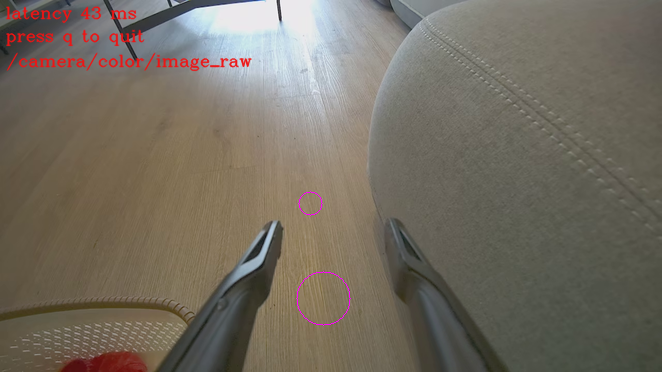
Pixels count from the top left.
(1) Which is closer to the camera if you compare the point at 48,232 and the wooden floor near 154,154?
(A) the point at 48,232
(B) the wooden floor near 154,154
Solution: (A) the point at 48,232
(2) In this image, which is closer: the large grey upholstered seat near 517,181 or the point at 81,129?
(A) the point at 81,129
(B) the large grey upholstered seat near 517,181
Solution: (B) the large grey upholstered seat near 517,181
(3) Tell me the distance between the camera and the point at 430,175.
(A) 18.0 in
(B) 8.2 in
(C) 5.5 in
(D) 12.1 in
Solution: (B) 8.2 in
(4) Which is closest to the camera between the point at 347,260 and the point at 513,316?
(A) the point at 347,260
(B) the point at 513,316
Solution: (B) the point at 513,316
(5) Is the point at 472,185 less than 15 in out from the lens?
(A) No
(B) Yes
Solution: (B) Yes
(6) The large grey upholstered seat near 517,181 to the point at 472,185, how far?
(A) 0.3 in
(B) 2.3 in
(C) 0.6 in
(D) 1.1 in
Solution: (D) 1.1 in
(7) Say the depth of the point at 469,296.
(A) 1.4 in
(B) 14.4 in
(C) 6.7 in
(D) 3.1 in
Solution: (C) 6.7 in
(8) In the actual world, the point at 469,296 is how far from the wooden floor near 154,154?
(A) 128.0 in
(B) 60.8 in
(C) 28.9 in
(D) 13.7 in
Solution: (C) 28.9 in
